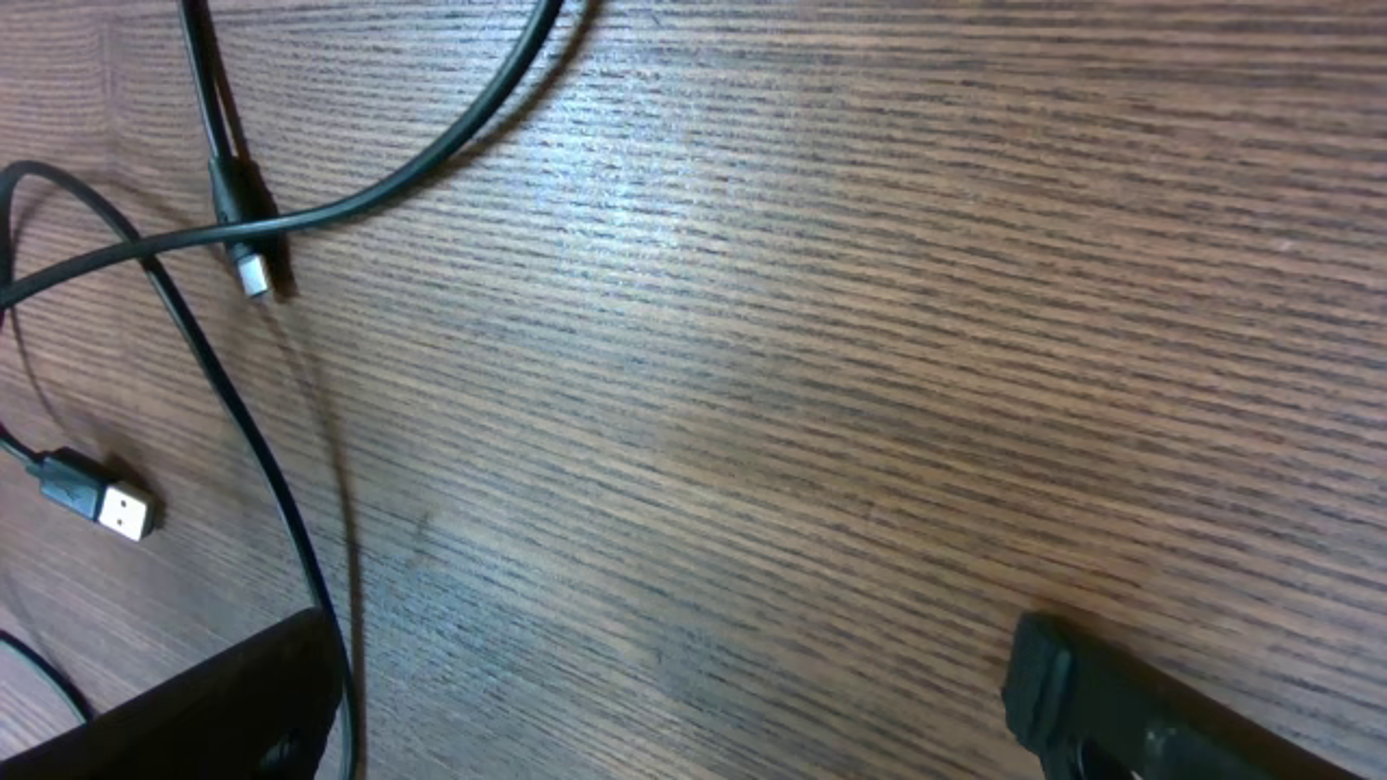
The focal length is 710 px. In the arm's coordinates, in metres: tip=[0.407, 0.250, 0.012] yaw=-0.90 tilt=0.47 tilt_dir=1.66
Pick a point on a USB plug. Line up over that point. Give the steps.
USB plug: pixel (79, 484)
Where the gripper would land: (739, 580)
Offset right in the image ≈ -0.181 m
Offset up in the image ≈ -0.007 m (as if seen from straight overhead; perspective puts the point's pixel above the landing spot)
Image right, in the arm's axes = (cos(yaw), sin(yaw)) = (cos(-0.90), sin(-0.90)) = (0.622, -0.783)
Image up, in the arm's axes = (-sin(yaw), cos(yaw)) = (0.783, 0.622)
Move = offset right × image right + offset up × image up = -0.181 × (0.622, -0.783) + (-0.007) × (0.783, 0.622) = (-0.118, 0.137) m
Target = tip + move = (0.407, 0.250) + (-0.118, 0.137) = (0.289, 0.387) m
Distance to move = √((-0.118)² + 0.137²) = 0.181 m
Already lined up (within 0.02 m)? 0.181 ≥ 0.02, so no
